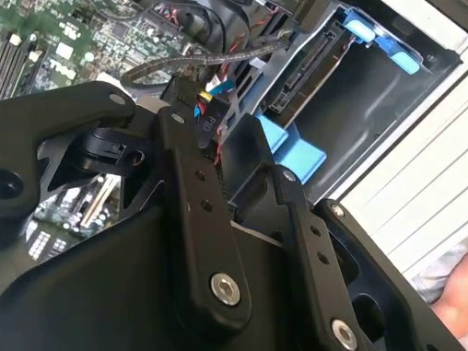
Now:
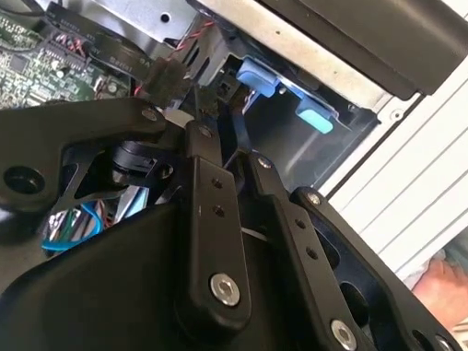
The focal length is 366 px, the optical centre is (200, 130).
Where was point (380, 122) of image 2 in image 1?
[461, 62]
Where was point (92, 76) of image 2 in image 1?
[181, 42]
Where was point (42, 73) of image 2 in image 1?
[138, 39]
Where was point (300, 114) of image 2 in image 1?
[392, 57]
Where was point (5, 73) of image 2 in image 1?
[106, 39]
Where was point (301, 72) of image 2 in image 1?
[399, 18]
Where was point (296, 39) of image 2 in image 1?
out of view
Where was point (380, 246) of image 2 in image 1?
[429, 215]
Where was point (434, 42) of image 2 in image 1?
out of view
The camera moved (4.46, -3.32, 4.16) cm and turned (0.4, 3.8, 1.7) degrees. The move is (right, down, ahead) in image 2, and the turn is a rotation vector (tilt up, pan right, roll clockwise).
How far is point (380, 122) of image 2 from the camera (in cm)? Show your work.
Match in image 1: (461, 62)
Lens distortion: small
Without the rotation = (461, 62) rotated by (-0.4, -3.8, -1.7) degrees = (424, 60)
Shift in y = 60 - 122 = -62 px
Pixels from centre = 60 - 130 = -70 px
Depth = (focal length * move down - pixels from centre * move ahead) / shift = (366 * (-3.32) - (-70) * 4.16) / (-62) = (-1215.12 - (-291.2)) / (-62) = -923.92 / (-62) = 14.9 cm
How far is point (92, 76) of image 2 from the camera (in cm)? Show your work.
Match in image 1: (181, 42)
Lens distortion: small
Without the rotation = (181, 42) rotated by (-0.4, -3.8, -1.7) degrees = (154, 45)
Shift in x = 154 - 92 = 62 px
Pixels from centre = 154 - 200 = -46 px
Depth = (focal length * move right - pixels from centre * move ahead) / shift = (366 * 4.46 - (-46) * 4.16) / 62 = (1632.36 - (-191.36)) / 62 = 1823.72 / 62 = 29.4 cm
